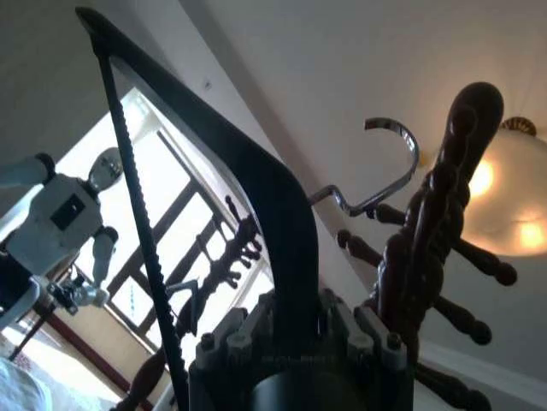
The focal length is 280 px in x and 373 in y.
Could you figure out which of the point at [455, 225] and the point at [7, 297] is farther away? the point at [7, 297]
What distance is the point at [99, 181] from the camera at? 1.50 m
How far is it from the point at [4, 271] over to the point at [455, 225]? 1.82 m
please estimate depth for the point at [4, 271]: 1.32 m
